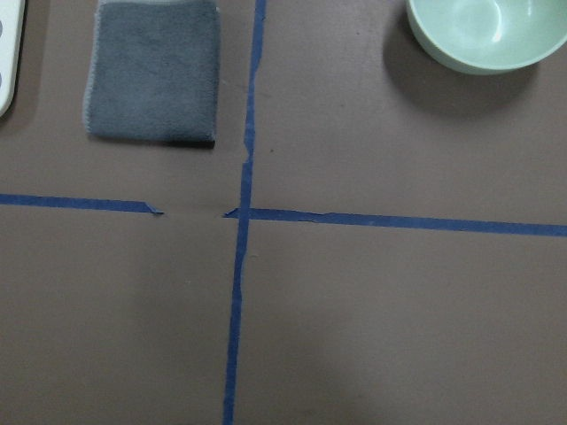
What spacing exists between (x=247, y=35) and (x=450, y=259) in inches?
10.62

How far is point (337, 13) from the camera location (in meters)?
0.368

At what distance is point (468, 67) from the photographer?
1.035ft

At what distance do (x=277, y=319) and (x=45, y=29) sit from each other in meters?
0.343

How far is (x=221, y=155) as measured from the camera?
14.53 inches

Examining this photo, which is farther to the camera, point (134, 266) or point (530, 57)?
point (134, 266)

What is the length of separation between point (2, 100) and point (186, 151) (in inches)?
6.86

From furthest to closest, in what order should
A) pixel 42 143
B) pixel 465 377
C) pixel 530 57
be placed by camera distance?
pixel 42 143
pixel 465 377
pixel 530 57

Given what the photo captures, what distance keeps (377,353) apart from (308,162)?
179mm

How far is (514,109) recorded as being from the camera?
1.178ft

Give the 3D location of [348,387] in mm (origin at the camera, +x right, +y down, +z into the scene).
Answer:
(56, 154, 358)

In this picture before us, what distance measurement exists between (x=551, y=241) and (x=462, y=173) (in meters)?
0.096

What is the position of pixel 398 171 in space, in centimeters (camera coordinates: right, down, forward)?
(10.0, -3.5, 36.2)

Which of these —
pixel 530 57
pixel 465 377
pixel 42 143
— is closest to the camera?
pixel 530 57

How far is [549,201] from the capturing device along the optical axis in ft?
1.166

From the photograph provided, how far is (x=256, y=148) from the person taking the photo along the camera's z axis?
0.368 metres

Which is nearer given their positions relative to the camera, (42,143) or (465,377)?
(465,377)

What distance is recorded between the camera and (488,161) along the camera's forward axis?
359 mm

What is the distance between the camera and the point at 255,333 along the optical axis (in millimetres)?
363

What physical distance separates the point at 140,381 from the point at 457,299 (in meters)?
0.290

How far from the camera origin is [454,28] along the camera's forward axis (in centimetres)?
35.9

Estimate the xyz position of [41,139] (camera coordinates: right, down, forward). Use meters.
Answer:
(-0.224, -0.066, 0.377)
